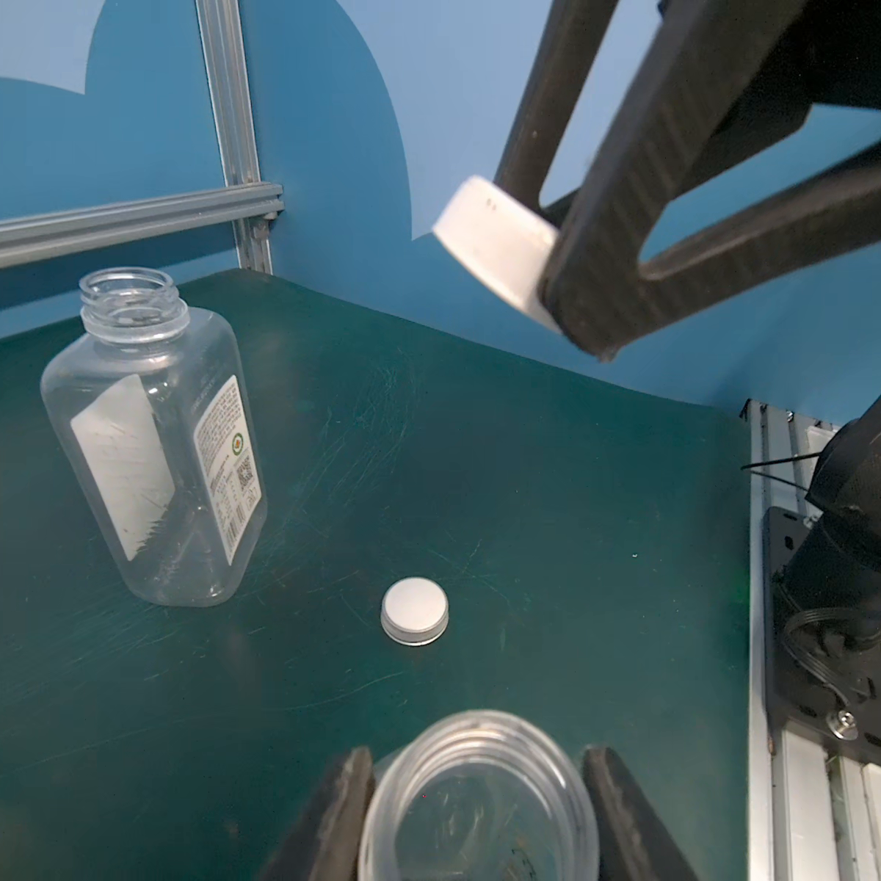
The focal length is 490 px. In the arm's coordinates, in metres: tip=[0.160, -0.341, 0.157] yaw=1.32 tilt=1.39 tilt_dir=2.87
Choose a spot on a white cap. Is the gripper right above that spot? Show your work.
White cap: at (415, 600)
Spot straight below the gripper: (485, 767)
Offset right in the image ≈ -0.026 m
Offset up in the image ≈ 0.144 m
Image right, in the arm's axes = (cos(yaw), sin(yaw)) = (cos(1.32), sin(1.32)) = (0.248, 0.969)
Image up, in the arm's axes = (-sin(yaw), cos(yaw)) = (-0.969, 0.248)
Move = offset right × image right + offset up × image up = -0.026 × (0.248, 0.969) + 0.144 × (-0.969, 0.248) = (-0.146, 0.011) m
New position = tip + move = (0.160, -0.341) + (-0.146, 0.011) = (0.014, -0.330) m
Distance to move = √((-0.146)² + 0.011²) = 0.146 m
Lined up (within 0.02 m)? 0.146 ≥ 0.02, so no
